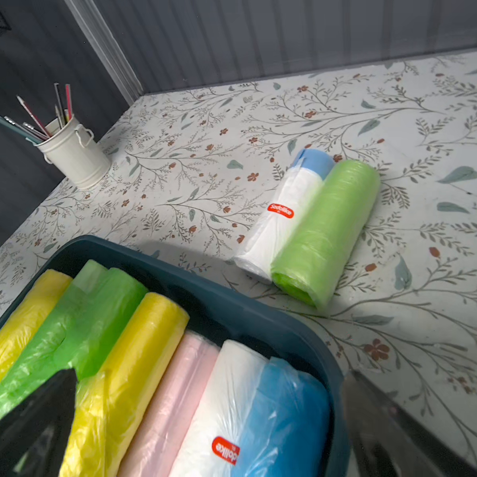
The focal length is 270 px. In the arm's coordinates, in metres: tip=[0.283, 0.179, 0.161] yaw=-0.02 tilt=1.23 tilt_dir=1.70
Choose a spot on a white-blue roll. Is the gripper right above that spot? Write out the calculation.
White-blue roll: pixel (303, 179)
Spot straight below the gripper: (274, 432)
Offset right in the picture ≈ 0.061 m
Offset up in the picture ≈ 0.200 m
Picture right, in the arm's axes = (cos(yaw), sin(yaw)) = (cos(-0.02), sin(-0.02)) = (1.000, -0.020)
Picture up, in the arm's axes = (-sin(yaw), cos(yaw)) = (0.020, 1.000)
Move = offset right · picture right + offset up · picture up = 0.061 · (1.000, -0.020) + 0.200 · (0.020, 1.000) = (0.065, 0.199) m
Goal = tip + move = (0.283, 0.179) + (0.065, 0.199) = (0.348, 0.378) m
Length of the move = √(0.065² + 0.199²) = 0.209 m
Lined up (within 0.02 m)? 0.209 ≥ 0.02, so no
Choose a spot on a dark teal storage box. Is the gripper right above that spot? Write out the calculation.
Dark teal storage box: pixel (226, 315)
Spot straight below the gripper: (274, 432)
Offset right in the picture ≈ -0.031 m
Offset up in the picture ≈ 0.080 m
Picture right, in the arm's axes = (cos(yaw), sin(yaw)) = (cos(-0.02), sin(-0.02)) = (1.000, -0.020)
Picture up, in the arm's axes = (-sin(yaw), cos(yaw)) = (0.020, 1.000)
Move = offset right · picture right + offset up · picture up = -0.031 · (1.000, -0.020) + 0.080 · (0.020, 1.000) = (-0.029, 0.081) m
Goal = tip + move = (0.283, 0.179) + (-0.029, 0.081) = (0.254, 0.260) m
Length of the move = √((-0.029)² + 0.081²) = 0.086 m
Lined up (within 0.02 m)? 0.086 ≥ 0.02, so no
